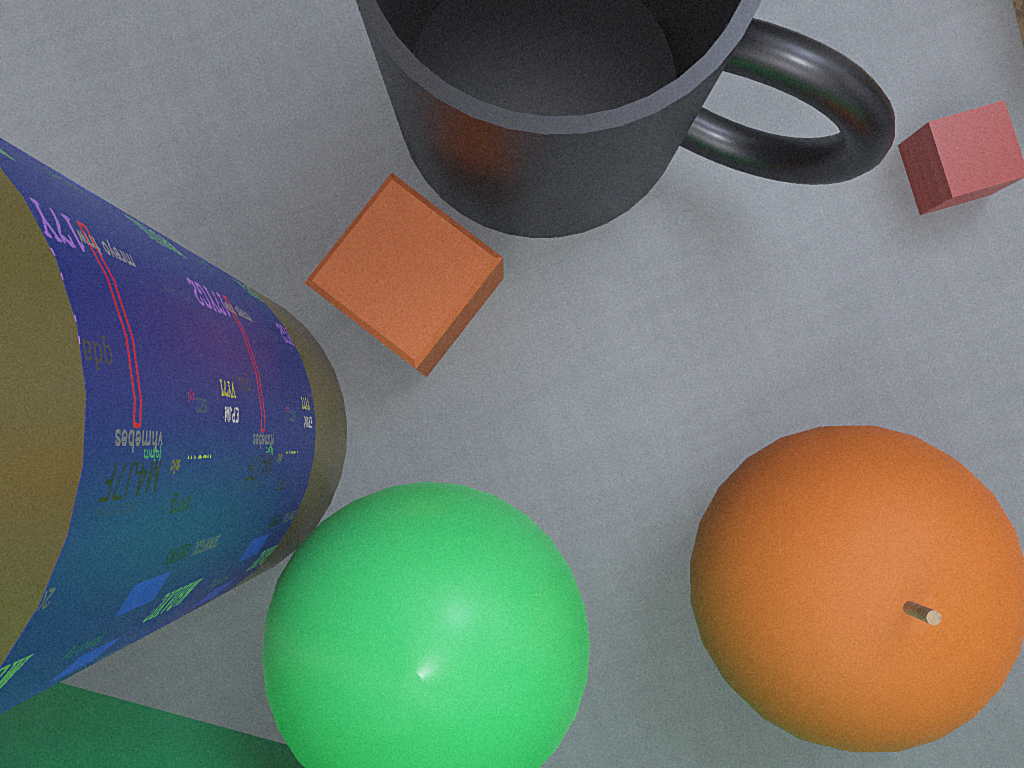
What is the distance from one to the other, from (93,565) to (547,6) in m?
0.19

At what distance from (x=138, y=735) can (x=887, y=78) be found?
234 millimetres

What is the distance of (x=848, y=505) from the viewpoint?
0.18 m

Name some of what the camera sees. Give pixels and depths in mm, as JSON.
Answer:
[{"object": "ball", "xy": [425, 636], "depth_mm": 174}, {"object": "mug", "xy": [599, 73], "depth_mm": 243}]

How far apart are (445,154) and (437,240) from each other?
23mm

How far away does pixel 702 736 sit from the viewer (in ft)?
0.78

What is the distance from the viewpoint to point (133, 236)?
0.13m

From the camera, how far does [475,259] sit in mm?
214

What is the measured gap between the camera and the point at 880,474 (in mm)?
189

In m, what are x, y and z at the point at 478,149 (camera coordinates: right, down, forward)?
(-0.006, -0.042, 0.180)

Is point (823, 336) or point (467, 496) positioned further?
point (823, 336)

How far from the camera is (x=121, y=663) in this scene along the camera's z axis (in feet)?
0.78

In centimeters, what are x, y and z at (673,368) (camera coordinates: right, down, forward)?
(3.9, -0.4, 24.3)

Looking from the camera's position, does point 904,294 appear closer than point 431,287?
No

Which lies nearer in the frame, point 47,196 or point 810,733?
point 47,196

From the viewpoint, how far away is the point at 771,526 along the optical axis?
190 mm

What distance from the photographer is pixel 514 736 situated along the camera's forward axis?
0.18 metres

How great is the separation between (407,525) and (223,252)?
0.10 m
